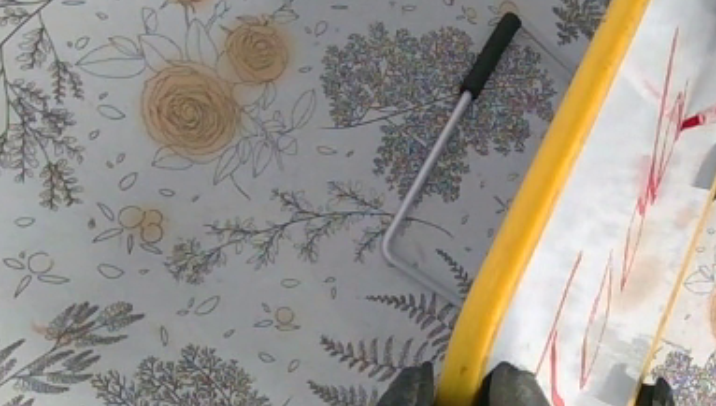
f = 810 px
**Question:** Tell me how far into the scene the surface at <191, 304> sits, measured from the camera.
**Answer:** 33.3 centimeters

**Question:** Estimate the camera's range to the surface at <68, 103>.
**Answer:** 33.2 centimeters

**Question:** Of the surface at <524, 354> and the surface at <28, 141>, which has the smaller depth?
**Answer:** the surface at <524, 354>

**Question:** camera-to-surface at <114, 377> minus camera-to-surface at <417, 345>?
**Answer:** -5.1 centimeters

